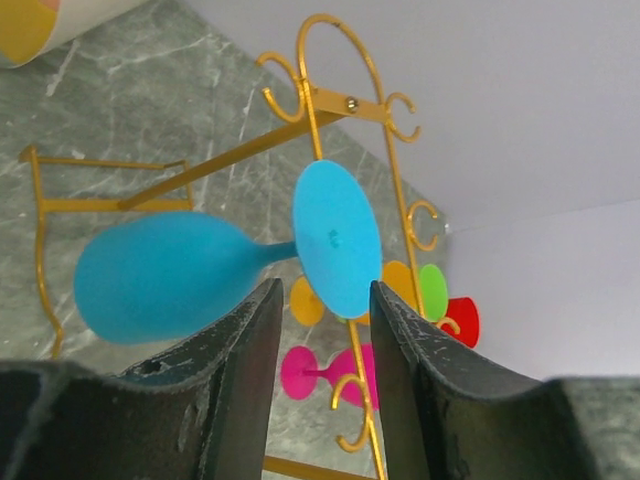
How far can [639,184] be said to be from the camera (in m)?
0.78

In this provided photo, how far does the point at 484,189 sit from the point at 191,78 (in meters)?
0.62

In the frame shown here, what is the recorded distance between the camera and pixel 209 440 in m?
0.07

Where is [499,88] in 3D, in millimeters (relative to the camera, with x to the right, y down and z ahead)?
(268, -226, 632)

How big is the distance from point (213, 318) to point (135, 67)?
1.321ft

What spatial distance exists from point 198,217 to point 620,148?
2.441ft

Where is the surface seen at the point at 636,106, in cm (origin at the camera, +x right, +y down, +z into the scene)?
(46.2, -19.5, 61.0)

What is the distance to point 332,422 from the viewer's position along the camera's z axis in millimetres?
656

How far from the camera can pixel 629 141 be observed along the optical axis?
26.75 inches

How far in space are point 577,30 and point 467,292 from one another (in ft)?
2.00

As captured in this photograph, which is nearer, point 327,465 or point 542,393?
point 542,393

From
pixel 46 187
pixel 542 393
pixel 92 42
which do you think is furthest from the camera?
pixel 92 42

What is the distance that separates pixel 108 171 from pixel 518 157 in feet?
2.20

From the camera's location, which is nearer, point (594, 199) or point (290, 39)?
point (290, 39)

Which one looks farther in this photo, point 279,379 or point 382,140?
point 382,140

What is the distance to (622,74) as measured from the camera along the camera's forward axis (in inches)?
22.21

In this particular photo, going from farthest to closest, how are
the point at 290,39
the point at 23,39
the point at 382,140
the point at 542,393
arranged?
the point at 382,140 > the point at 290,39 > the point at 23,39 > the point at 542,393

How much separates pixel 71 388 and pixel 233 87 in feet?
2.08

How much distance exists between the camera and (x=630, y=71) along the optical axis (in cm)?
55.6

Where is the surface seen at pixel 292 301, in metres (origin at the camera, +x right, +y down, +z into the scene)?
(-0.039, 0.090, 0.635)

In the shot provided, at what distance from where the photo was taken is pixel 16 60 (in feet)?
1.10

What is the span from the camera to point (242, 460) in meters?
0.09

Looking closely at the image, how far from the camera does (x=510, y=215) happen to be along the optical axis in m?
0.97
